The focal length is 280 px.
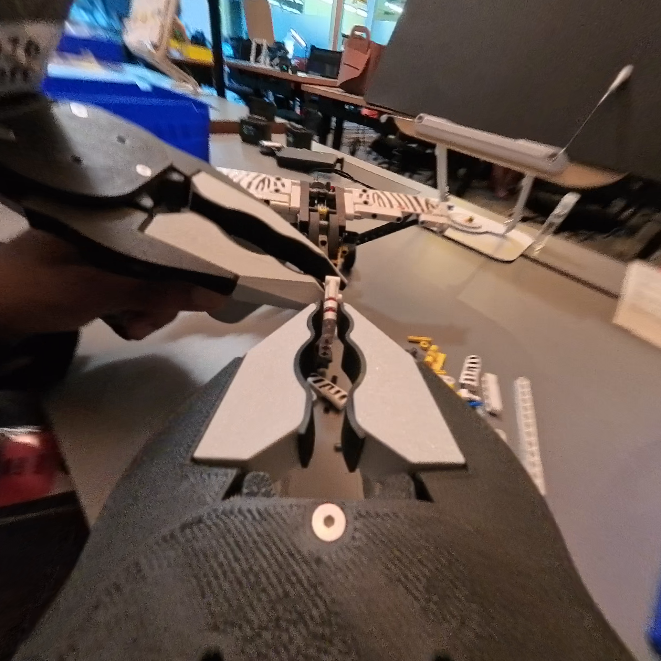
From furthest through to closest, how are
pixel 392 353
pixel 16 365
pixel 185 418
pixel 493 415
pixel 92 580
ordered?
pixel 493 415 > pixel 16 365 > pixel 392 353 > pixel 185 418 > pixel 92 580

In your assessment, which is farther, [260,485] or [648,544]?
[648,544]

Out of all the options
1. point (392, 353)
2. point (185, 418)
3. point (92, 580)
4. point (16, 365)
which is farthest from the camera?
point (16, 365)

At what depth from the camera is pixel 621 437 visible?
0.730 ft

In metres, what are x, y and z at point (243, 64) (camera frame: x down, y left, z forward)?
(-2.183, 0.711, 2.277)

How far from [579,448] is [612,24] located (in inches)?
17.17

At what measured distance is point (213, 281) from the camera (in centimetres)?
12.2

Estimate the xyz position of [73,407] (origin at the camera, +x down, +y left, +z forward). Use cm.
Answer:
(4.9, 16.3, 17.6)

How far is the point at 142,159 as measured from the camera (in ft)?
0.422

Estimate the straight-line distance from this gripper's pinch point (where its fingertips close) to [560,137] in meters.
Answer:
0.383

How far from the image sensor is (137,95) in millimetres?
539

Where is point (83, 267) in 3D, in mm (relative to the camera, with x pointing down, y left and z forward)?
(-30, 116, 131)

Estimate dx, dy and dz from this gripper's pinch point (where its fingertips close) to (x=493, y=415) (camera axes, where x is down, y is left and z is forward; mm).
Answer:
(82, -128, 66)

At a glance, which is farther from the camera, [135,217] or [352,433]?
[135,217]

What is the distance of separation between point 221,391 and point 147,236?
7.6 centimetres

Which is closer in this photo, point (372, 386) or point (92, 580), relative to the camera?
point (92, 580)

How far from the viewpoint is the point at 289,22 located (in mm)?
4987

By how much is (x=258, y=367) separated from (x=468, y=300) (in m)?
0.314

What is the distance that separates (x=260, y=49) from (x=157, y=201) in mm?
3144

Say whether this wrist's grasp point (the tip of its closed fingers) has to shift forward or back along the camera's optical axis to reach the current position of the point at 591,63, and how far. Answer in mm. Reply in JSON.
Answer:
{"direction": "forward", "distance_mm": 153}

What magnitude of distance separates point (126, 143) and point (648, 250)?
2161mm

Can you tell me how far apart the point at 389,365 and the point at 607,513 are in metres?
0.208

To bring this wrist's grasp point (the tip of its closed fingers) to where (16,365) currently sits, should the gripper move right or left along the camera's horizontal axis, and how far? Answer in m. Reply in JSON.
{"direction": "left", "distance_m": 0.182}

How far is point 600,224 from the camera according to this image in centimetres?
153.2

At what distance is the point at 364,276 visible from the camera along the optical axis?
1.115 feet

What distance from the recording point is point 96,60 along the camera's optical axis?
132.8 centimetres

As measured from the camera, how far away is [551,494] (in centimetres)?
18.2
